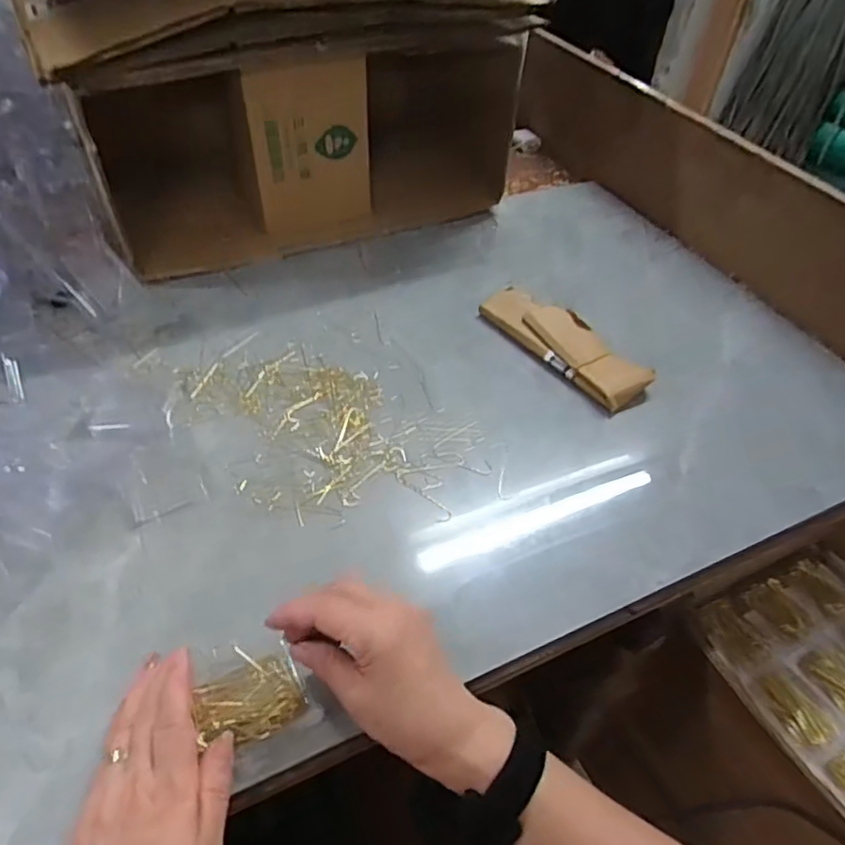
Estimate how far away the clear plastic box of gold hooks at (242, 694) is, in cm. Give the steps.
Endpoints: (192, 697), (307, 697)
Real span ≈ 7.3 cm
Span in pixels = 307 − 192 = 115 px
Focal length ≈ 620 px
Distance = focal length × real span / span in pixels = 620 × 7.3 / 115 = 39.4 cm
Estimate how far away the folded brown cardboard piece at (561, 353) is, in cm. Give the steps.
Endpoints: (497, 292), (640, 399)
Real span ≈ 19.0 cm
Span in pixels = √((640 − 497)² + (399 − 292)²) = 179 px
Distance = focal length × real span / span in pixels = 620 × 19.0 / 179 = 65.8 cm
